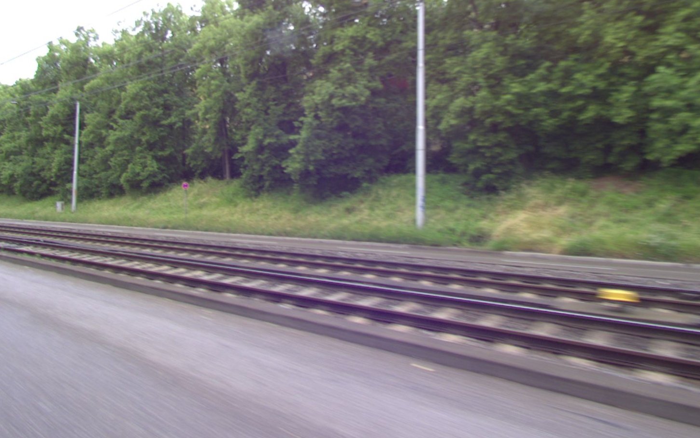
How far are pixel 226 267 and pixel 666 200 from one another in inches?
634

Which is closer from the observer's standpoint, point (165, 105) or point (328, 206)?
point (328, 206)

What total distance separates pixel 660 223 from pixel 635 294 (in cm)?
1051

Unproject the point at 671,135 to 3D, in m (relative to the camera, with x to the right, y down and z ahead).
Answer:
(11.77, -3.02, 18.46)

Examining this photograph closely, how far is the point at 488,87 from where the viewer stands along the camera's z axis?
2246 cm

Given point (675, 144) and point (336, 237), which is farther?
point (336, 237)

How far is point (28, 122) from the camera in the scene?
56423mm

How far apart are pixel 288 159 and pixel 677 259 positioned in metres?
20.4

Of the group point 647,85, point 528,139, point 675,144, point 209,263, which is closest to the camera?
point 209,263

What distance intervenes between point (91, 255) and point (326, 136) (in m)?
15.8

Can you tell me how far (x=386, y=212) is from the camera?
24.1 metres

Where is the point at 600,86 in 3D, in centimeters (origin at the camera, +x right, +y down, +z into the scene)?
(1030, -531, 2037)

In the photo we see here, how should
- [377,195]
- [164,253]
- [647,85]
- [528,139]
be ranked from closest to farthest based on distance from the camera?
[164,253] → [647,85] → [528,139] → [377,195]

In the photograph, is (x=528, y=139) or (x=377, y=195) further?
(x=377, y=195)

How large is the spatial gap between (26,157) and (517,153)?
50507 mm

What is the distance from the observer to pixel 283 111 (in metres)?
30.5

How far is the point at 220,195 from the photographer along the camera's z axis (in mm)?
33182

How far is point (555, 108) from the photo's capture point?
21.7 metres

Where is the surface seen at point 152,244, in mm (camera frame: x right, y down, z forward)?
(-7491, 935, 17884)

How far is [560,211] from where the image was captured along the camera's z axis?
67.1ft

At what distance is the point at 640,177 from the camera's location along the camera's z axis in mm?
21134

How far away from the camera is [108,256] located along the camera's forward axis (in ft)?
43.5

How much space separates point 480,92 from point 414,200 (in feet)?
19.5
